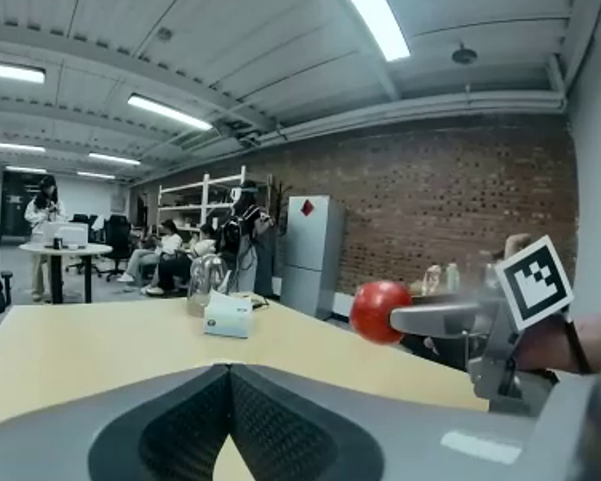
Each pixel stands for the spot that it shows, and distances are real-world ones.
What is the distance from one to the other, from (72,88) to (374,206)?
4.196 meters

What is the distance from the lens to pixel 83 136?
127.47 inches

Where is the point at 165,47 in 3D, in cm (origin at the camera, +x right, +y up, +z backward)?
(-116.7, 195.4, -176.8)

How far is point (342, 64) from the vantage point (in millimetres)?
2296

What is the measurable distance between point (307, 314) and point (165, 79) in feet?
10.293

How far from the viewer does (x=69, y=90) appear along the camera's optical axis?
1958 mm

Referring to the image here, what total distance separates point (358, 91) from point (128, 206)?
16.746ft

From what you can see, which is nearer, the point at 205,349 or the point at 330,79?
the point at 205,349

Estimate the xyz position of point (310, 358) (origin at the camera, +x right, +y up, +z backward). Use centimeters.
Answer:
(3.7, -29.3, -57.9)

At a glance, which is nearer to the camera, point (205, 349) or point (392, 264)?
point (205, 349)

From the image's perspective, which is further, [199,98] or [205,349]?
[199,98]

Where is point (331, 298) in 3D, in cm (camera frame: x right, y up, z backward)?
(41.1, -72.7, -312.4)

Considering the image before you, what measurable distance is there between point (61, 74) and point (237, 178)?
2719 millimetres

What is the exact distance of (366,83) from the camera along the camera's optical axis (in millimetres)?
2619

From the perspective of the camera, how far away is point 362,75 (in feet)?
8.108

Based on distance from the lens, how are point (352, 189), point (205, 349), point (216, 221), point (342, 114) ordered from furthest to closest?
point (216, 221)
point (352, 189)
point (342, 114)
point (205, 349)

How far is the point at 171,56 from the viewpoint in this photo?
6.330 feet

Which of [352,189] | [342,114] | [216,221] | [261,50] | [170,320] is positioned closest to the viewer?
[170,320]

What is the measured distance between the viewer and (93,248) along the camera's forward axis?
6.073 feet

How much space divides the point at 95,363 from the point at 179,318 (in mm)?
342

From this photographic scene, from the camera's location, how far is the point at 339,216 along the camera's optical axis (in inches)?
119.84

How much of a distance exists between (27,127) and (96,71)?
254.0 cm

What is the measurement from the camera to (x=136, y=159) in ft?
14.053
